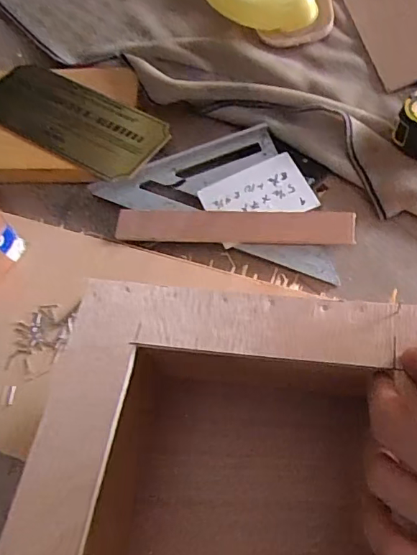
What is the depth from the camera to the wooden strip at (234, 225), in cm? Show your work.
Edge pixels: (116, 227), (355, 228)
Actual size across the view ≈ 21.5 cm
Size in pixels = √((355 - 116)² + (228 - 227)²) = 239 px
Focal length ≈ 500 px
Depth = focal length · actual size / size in pixels = 500 · 21.5 / 239 = 45.0 cm
